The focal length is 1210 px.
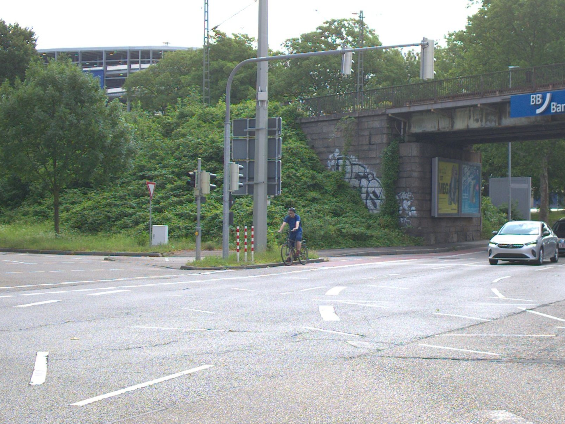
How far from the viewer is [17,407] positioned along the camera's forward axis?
11.2 m

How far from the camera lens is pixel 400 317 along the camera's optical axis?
2296 cm

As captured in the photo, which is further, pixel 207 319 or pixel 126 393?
pixel 207 319

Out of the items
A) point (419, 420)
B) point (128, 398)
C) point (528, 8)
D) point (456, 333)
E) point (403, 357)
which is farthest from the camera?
point (528, 8)

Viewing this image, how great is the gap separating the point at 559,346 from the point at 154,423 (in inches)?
319

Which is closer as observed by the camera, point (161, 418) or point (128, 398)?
point (161, 418)

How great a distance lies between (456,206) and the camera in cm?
5940

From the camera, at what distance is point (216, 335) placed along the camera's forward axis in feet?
62.9

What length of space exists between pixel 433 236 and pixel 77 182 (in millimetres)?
16991

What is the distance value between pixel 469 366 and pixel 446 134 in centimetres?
4243

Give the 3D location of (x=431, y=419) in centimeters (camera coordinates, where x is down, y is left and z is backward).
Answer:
(167, -121, -983)

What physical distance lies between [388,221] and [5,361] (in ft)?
139

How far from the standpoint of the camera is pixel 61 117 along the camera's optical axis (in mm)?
56955

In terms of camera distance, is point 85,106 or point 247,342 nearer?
point 247,342

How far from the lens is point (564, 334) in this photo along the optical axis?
1865 cm

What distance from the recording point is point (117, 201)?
193ft

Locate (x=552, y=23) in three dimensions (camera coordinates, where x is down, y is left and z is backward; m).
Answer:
(-12.38, -17.79, -79.51)

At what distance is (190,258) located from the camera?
52.5m

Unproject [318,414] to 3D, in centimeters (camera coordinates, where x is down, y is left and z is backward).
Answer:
(171, -31, -1033)

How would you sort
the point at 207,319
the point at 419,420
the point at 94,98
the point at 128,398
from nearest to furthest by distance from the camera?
1. the point at 419,420
2. the point at 128,398
3. the point at 207,319
4. the point at 94,98

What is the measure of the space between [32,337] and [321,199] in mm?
40463

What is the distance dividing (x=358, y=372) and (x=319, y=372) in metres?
0.44

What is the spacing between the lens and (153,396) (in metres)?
11.7
